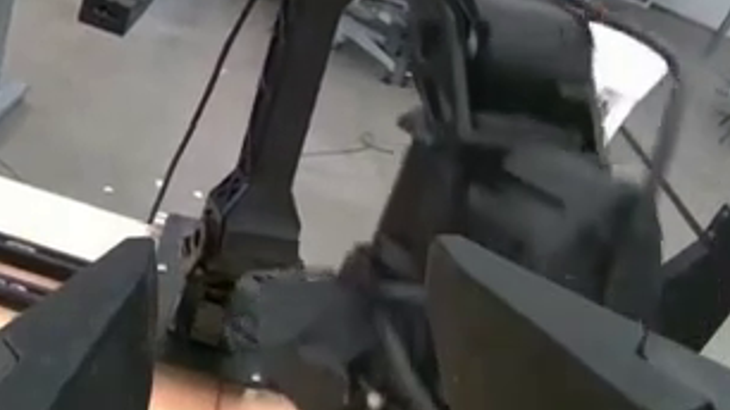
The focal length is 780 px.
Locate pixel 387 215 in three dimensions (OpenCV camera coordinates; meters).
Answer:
(0.009, 0.005, 0.383)

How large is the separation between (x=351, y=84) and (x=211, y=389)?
11.091ft

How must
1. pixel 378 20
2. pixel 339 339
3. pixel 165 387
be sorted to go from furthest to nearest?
pixel 378 20 > pixel 165 387 > pixel 339 339

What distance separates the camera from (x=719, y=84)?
5.502 m

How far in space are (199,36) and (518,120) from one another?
3.602 m

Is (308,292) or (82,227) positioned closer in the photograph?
(308,292)

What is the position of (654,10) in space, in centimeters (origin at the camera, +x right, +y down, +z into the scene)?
(197.6, -136.5, 568.2)

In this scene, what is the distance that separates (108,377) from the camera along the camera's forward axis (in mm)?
76

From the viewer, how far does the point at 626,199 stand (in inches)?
12.03

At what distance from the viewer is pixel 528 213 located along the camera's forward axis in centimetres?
30.6

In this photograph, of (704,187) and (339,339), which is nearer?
(339,339)

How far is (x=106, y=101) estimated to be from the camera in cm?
286.6

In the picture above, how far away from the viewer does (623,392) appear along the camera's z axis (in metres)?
0.070

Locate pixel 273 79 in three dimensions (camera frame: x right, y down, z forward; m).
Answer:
(-0.072, -0.097, 0.588)

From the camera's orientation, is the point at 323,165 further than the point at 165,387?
Yes

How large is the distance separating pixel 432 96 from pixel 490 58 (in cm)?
3.0

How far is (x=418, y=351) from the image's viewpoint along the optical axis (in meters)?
0.349

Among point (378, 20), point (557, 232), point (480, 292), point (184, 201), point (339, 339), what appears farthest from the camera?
point (378, 20)

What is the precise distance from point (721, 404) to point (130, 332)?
0.056 meters

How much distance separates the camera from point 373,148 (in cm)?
340.3

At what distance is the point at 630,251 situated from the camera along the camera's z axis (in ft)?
1.017

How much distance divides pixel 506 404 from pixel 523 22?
284 mm

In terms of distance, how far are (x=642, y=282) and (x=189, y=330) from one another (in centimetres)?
45.9
